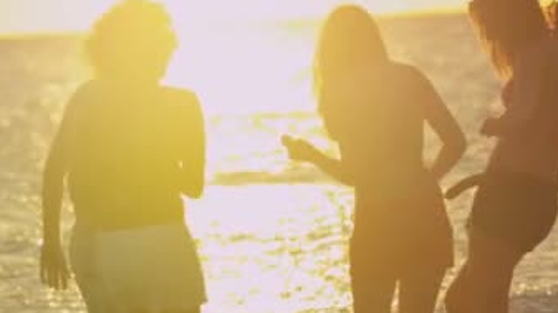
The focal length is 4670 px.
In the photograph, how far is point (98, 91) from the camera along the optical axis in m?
16.3

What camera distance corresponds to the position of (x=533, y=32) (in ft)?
55.6

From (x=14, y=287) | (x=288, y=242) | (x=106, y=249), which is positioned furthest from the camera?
(x=288, y=242)

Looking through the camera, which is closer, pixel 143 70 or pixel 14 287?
pixel 143 70

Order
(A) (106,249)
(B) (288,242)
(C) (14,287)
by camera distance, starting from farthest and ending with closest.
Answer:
(B) (288,242)
(C) (14,287)
(A) (106,249)

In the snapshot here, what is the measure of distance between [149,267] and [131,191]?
0.27 meters

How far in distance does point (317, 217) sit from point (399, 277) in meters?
43.4

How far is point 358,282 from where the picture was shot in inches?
689

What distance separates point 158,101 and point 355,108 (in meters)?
1.28

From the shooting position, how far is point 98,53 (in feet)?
53.6

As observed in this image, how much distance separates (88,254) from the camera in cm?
1633

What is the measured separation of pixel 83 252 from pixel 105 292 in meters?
0.19

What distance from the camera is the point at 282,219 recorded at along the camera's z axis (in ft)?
201

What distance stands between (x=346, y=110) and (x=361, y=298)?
2.39 ft

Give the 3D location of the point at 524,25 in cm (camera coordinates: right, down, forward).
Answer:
(89, -47, 1692)

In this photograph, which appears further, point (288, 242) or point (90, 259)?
point (288, 242)

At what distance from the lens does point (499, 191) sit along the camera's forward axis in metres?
17.0

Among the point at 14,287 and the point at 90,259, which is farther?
the point at 14,287

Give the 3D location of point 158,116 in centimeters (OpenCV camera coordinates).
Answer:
(-42, -14, 1629)

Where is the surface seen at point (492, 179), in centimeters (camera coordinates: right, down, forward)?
(78, 8, 1710)

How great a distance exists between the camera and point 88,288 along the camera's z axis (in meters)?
16.3

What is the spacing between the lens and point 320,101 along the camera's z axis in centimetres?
1749

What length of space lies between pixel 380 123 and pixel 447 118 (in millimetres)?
255
